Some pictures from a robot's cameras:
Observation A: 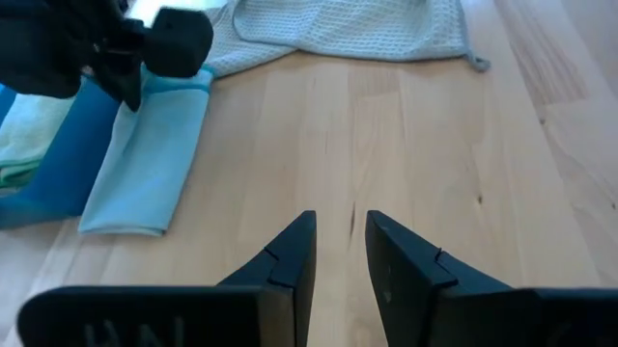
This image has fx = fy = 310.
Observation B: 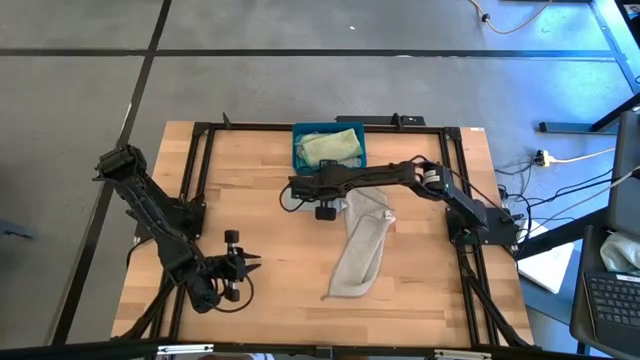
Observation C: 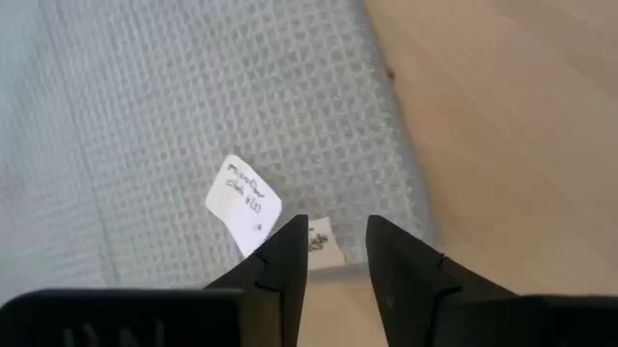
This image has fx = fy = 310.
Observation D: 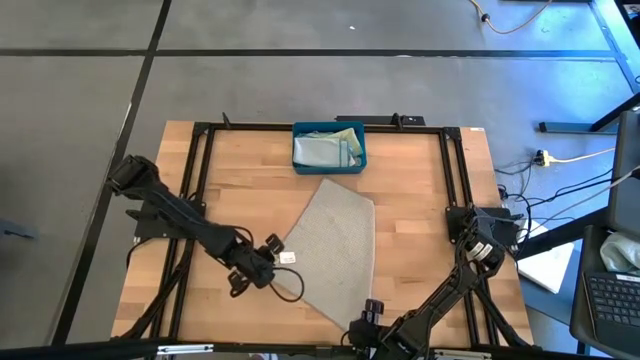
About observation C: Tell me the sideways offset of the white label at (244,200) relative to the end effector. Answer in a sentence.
Taken left-right from the claw, the white label at (244,200) is located 0.046 m to the left.

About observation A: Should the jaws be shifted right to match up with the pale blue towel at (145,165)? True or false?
false

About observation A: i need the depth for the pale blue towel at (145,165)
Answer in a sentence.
The distance from the camera to the pale blue towel at (145,165) is 0.312 m.

